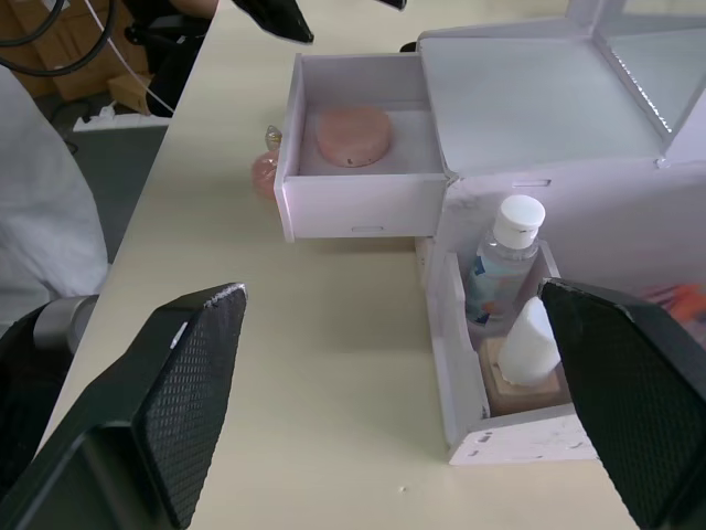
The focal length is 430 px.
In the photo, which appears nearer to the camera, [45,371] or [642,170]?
[642,170]

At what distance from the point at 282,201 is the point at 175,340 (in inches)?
7.27

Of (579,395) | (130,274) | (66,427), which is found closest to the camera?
(66,427)

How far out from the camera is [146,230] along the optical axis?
36.6 cm

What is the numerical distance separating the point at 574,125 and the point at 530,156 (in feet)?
0.15

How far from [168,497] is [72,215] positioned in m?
0.99

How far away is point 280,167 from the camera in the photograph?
0.805 feet

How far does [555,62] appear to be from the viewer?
301 millimetres

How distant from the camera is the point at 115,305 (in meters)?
0.32

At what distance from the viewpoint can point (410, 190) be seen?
9.56 inches

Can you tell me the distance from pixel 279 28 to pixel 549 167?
15.8 centimetres

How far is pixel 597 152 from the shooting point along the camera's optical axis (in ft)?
0.77

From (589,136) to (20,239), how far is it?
0.94 m

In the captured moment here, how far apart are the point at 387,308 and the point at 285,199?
11.9cm

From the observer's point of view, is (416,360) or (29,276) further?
(29,276)

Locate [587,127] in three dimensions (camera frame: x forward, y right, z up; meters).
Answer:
(0.250, 0.137, 0.077)

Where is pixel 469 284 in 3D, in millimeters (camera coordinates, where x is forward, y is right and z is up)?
(268, 73, -16)

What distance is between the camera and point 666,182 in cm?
23.3

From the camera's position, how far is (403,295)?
0.32 metres

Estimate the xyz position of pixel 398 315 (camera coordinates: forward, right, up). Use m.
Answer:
(0.313, 0.034, -0.040)

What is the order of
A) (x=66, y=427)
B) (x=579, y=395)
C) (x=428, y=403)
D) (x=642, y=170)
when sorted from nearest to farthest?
(x=66, y=427) → (x=579, y=395) → (x=642, y=170) → (x=428, y=403)

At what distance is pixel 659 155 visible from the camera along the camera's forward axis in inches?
8.82

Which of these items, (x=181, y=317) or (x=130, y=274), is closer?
(x=181, y=317)
